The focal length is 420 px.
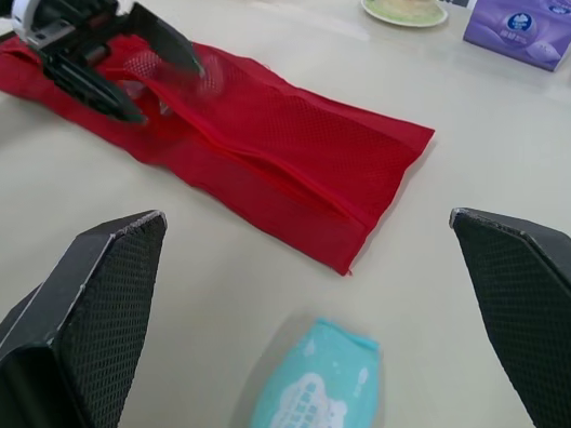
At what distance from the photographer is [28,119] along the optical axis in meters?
0.358

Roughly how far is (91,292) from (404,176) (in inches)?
12.31

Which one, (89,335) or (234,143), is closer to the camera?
(89,335)

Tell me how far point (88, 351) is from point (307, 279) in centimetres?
21.6

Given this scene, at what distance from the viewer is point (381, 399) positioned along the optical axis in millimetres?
225

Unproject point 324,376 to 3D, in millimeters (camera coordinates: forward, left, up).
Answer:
(212, -19, -80)

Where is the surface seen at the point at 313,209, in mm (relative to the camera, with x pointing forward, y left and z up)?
(305, -20, 4)

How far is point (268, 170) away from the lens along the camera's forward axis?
0.325 metres

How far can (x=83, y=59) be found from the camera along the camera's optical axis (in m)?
0.298

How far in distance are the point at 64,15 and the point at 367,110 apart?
0.860 ft

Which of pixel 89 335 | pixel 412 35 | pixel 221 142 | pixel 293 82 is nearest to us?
pixel 89 335

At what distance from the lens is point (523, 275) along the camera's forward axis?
0.252 feet

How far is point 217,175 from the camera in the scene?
0.320 metres

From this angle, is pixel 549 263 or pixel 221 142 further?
pixel 221 142

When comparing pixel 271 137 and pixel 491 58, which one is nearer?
pixel 271 137

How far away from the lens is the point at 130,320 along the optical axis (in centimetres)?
7.7

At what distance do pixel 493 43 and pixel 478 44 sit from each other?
0.019 metres

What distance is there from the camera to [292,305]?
259mm

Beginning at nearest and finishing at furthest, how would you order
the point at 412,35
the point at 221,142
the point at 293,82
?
the point at 221,142 → the point at 293,82 → the point at 412,35

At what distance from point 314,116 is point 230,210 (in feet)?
0.416

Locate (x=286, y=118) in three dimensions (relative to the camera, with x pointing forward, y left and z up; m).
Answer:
(0.372, 0.000, 0.086)

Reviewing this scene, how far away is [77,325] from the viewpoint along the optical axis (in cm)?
6.0

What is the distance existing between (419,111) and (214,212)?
0.764 feet
